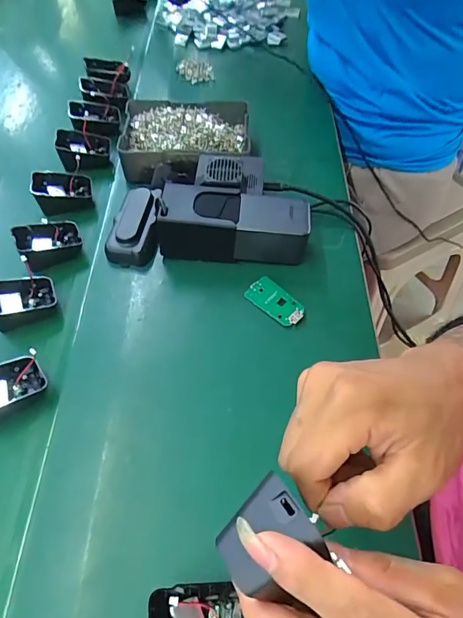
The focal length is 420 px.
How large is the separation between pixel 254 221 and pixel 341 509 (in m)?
0.302

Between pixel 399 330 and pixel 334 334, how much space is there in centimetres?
17.5

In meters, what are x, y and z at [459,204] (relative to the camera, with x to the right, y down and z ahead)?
(0.455, -0.207, 0.866)

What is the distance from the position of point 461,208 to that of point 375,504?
851 millimetres

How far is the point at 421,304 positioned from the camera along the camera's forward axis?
129.5cm

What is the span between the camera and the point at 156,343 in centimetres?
40.9

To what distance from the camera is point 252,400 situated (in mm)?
378

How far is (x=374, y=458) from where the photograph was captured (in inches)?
7.99

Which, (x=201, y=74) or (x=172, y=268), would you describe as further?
(x=201, y=74)

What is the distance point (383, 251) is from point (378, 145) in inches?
7.55

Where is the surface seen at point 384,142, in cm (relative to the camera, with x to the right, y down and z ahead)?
(24.0, -25.9, 68.4)

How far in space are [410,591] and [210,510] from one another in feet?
0.620

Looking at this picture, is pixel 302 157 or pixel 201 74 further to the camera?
pixel 201 74

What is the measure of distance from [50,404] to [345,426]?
0.296m

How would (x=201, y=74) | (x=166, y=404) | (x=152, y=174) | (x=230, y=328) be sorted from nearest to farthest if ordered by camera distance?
(x=166, y=404) < (x=230, y=328) < (x=152, y=174) < (x=201, y=74)

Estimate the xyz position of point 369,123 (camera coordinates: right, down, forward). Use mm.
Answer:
(213, -286, 678)

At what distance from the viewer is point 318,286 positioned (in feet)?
1.507

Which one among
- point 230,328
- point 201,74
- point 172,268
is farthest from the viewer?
point 201,74

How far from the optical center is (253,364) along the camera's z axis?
0.398m

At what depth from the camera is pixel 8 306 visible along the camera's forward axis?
43.6 centimetres

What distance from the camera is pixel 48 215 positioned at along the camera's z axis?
1.732 ft

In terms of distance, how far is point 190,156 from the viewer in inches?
20.64

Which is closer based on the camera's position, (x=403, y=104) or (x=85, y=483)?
(x=85, y=483)
